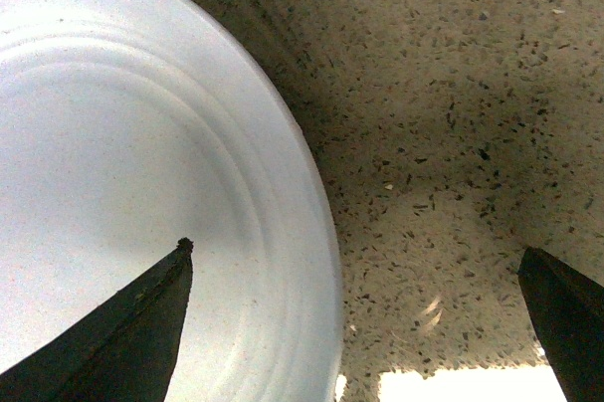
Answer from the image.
(1) What lateral offset do the fingertips have to make up to be aligned with the pale plate at [130, 155] in cm? Answer in JSON. Count left as positive.
Solution: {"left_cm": 7.1}
(2) What's the image-vertical offset of the pale plate at [130, 155] from the gripper's line in the wrist camera in cm? Answer in JSON. Positive means down.
Solution: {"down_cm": -0.7}
(3) Give the along-axis distance from the fingertip plane to the pale plate at [130, 155]. (in cm) Answer in JSON.
Solution: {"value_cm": 4.2}
